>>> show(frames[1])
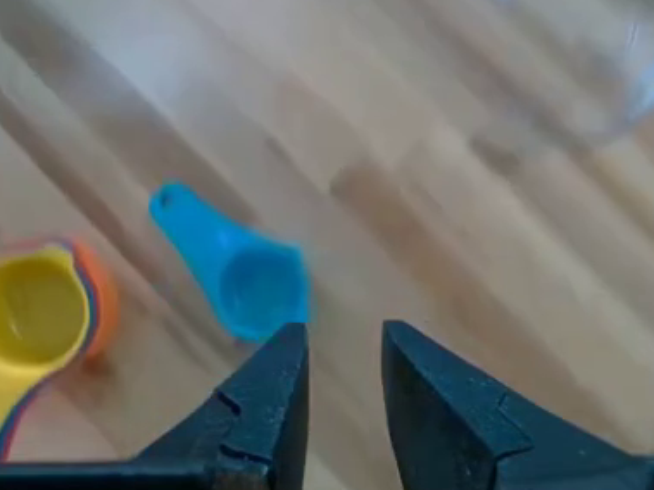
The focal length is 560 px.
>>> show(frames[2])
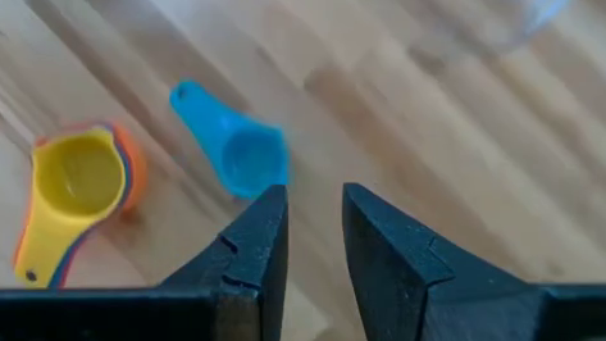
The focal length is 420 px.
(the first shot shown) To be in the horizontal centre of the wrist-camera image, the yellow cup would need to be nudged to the right.
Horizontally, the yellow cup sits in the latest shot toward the left.
